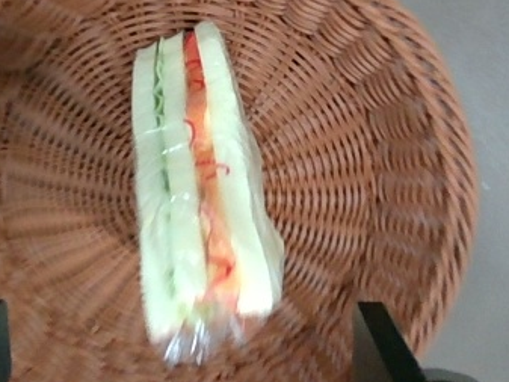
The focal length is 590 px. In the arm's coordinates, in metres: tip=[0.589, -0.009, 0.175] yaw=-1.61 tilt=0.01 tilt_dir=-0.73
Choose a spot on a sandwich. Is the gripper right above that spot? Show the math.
Sandwich: pixel (195, 191)
Going straight down, the gripper lands at: (195, 227)
Offset right in the picture ≈ 0.000 m
Offset up in the picture ≈ 0.012 m
Picture right, in the arm's axes = (cos(yaw), sin(yaw)) = (cos(-1.61), sin(-1.61)) = (-0.039, -0.999)
Picture up, in the arm's axes = (-sin(yaw), cos(yaw)) = (0.999, -0.039)
Move = offset right * picture right + offset up * picture up = 0.000 * (-0.039, -0.999) + 0.012 * (0.999, -0.039) = (0.012, 0.000) m
New position = tip + move = (0.589, -0.009) + (0.012, 0.000) = (0.601, -0.009) m
Distance to move = sqrt(0.012^2 + 0.000^2) = 0.012 m
Lined up (within 0.02 m)? 0.012 < 0.02, so yes
